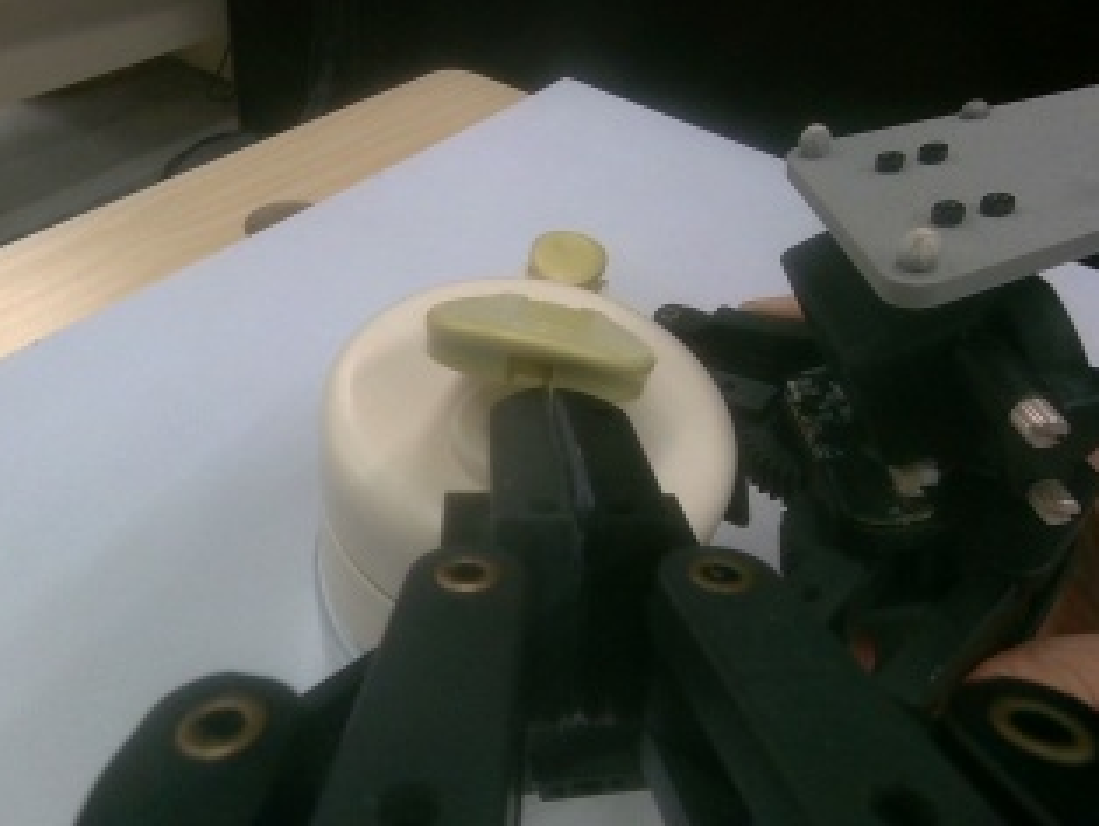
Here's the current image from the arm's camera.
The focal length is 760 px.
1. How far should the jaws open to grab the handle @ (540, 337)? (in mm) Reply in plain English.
I'd put it at 12 millimeters.
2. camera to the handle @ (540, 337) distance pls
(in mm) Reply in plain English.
That's 97 millimeters.
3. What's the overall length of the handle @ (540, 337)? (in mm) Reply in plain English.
Best guess, 30 millimeters.
